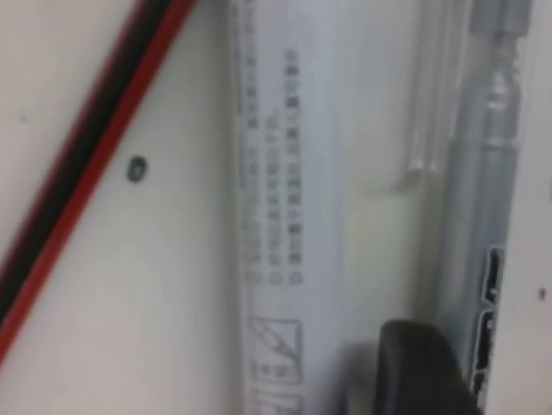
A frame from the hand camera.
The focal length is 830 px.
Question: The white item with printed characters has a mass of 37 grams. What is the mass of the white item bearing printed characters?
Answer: The mass of the white item is 37 grams.

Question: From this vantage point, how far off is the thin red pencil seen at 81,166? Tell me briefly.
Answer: I'd say 12.3cm.

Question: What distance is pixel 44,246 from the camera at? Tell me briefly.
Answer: About 12.6cm from the camera.

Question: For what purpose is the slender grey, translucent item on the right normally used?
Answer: It appears to be a pen, which is normally used for writing.

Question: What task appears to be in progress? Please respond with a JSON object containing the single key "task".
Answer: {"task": "handling or picking up slender items on a pale surface"}

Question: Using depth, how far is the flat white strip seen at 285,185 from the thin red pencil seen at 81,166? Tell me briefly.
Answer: Estimated: 3.2cm.

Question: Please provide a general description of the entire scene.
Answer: Several long, slender items lie on a pale surface, seen in a slightly blurred close-up. A red and black striped item runs diagonally on the left, a white item with printed characters stands in the centre, and a grey, partly translucent item is on the right. A dark shape, probably part of the gripper, enters from the bottom edge.

